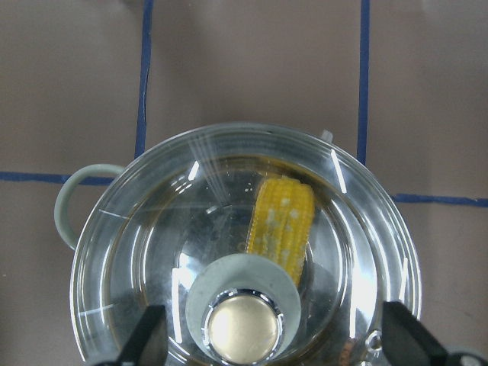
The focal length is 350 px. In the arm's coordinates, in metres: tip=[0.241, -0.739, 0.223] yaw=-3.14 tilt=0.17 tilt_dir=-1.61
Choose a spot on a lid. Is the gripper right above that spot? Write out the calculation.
Lid: at (175, 215)
Where the gripper would land: (268, 296)
Error right in the image: about -0.075 m
Error up in the image: about 0.043 m
Image right, in the arm's axes = (cos(yaw), sin(yaw)) = (cos(-3.14), sin(-3.14)) = (-1.000, -0.002)
Image up, in the arm's axes = (-sin(yaw), cos(yaw)) = (0.002, -1.000)
Move = error right * image right + error up * image up = -0.075 * (-1.000, -0.002) + 0.043 * (0.002, -1.000) = (0.075, -0.043) m
Goal = tip + move = (0.241, -0.739) + (0.075, -0.043) = (0.316, -0.782) m
Length of the move = sqrt(0.075^2 + (-0.043)^2) = 0.086 m
Lined up (within 0.02 m)? 0.086 >= 0.02, so no
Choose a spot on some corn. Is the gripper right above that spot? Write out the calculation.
Corn: at (284, 213)
Where the gripper would land: (268, 296)
Error right in the image: about 0.020 m
Error up in the image: about 0.044 m
Image right, in the arm's axes = (cos(yaw), sin(yaw)) = (cos(-3.14), sin(-3.14)) = (-1.000, -0.002)
Image up, in the arm's axes = (-sin(yaw), cos(yaw)) = (0.002, -1.000)
Move = error right * image right + error up * image up = 0.020 * (-1.000, -0.002) + 0.044 * (0.002, -1.000) = (-0.020, -0.044) m
Goal = tip + move = (0.241, -0.739) + (-0.020, -0.044) = (0.221, -0.783) m
Length of the move = sqrt((-0.020)^2 + (-0.044)^2) = 0.048 m
Lined up (within 0.02 m)? 0.048 >= 0.02, so no
